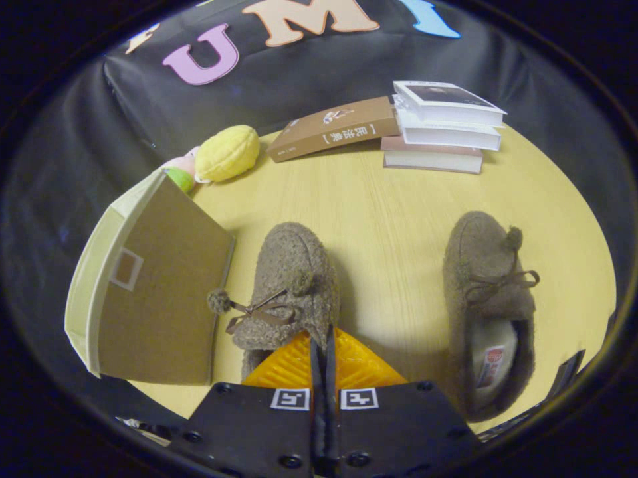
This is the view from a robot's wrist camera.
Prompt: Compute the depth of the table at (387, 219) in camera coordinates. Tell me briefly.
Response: Estimated at 27.6 centimetres.

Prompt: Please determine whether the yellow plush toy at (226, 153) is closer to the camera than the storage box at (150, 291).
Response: No

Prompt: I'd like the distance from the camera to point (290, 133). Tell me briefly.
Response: Around 43.4 centimetres.

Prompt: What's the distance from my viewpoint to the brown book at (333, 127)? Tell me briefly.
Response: Estimated at 35.4 centimetres.

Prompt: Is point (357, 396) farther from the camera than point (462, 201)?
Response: No

